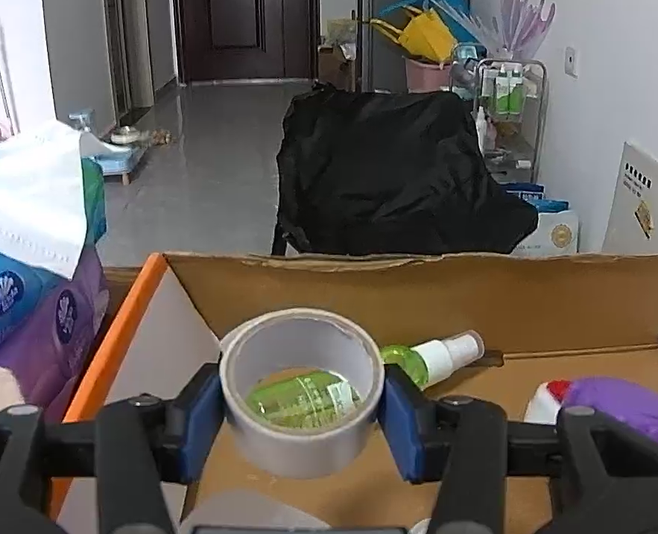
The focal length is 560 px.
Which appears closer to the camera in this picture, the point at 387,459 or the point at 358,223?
the point at 387,459

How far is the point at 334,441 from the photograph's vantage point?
0.13 metres

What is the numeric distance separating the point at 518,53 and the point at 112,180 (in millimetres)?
1942

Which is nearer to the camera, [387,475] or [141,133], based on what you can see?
[387,475]

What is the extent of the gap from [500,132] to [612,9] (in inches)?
24.63

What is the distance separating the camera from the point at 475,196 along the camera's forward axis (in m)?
1.27

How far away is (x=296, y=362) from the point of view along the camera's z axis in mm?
162

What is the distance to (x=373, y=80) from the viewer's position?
275.9 centimetres

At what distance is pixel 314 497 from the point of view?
0.23 m

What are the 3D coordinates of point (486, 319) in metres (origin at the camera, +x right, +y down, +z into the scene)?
(0.088, 0.030, 0.303)

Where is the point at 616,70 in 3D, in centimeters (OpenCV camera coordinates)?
(76.7, -50.8, 126.7)

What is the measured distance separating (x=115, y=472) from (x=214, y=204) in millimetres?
2351

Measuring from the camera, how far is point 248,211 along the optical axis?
230.7cm

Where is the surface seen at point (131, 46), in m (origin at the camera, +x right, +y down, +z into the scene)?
(-1.312, -1.467, 3.350)

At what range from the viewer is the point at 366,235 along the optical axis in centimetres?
127.9

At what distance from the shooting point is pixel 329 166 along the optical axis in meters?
1.32

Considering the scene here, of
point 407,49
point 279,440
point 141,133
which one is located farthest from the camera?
point 141,133

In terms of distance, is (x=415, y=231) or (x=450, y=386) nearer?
(x=450, y=386)

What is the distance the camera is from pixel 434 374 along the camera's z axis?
0.918ft

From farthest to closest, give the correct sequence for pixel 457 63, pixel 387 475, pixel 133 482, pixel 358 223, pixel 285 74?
pixel 285 74, pixel 457 63, pixel 358 223, pixel 387 475, pixel 133 482

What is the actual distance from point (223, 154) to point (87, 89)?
83.2 cm

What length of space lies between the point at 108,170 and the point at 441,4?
1.70 m

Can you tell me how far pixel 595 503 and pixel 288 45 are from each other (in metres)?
4.58
